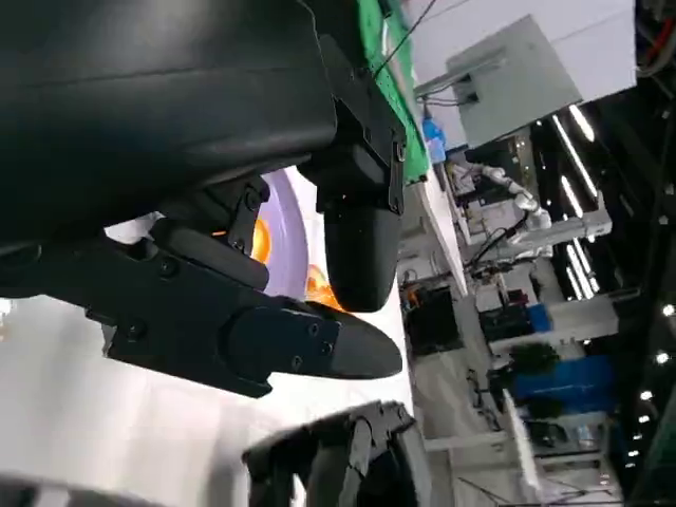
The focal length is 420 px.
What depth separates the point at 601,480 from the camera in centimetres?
422.0

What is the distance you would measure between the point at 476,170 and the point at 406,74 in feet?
4.720

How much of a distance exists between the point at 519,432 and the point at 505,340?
8.545 feet

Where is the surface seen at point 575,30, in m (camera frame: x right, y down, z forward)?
(1.197, -1.169, 2.126)

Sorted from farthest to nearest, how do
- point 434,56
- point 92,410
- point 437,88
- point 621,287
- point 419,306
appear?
point 621,287
point 419,306
point 434,56
point 437,88
point 92,410

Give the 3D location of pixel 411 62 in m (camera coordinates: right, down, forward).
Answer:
(0.238, -0.680, 1.458)

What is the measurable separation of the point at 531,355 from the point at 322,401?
198.61 inches

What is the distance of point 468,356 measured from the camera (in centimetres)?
475.1

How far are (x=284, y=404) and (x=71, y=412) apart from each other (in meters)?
0.191

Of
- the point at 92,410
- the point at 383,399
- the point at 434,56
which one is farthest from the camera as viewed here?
the point at 434,56

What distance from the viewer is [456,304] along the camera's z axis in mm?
2892

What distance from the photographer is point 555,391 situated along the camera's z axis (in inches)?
182.42

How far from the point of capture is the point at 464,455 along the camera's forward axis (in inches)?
127.23

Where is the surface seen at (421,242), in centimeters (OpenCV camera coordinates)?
(26.6, -4.3, 141.8)

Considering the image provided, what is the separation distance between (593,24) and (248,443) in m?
2.598

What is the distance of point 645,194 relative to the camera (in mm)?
3995

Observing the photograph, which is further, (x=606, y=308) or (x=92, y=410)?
(x=606, y=308)

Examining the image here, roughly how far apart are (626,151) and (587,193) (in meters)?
0.612

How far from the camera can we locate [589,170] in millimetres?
4657

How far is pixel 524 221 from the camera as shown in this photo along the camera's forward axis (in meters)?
2.386

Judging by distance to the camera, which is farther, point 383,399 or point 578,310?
point 578,310

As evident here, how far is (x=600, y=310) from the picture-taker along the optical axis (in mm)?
4650

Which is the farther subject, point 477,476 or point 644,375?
point 644,375
